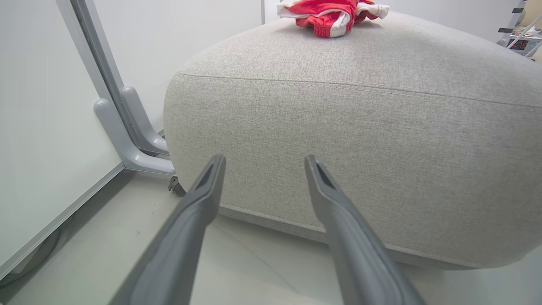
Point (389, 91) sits 21.0 centimeters from the camera.
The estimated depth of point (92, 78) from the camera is 42.6 centimeters.
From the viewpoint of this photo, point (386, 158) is 22.1 centimeters away.
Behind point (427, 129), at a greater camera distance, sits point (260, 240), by 23.1 centimeters.
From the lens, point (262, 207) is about 32.6 centimeters away.
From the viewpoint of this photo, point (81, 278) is 36.8 centimeters away.
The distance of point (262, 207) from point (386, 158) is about 19.3 centimeters.
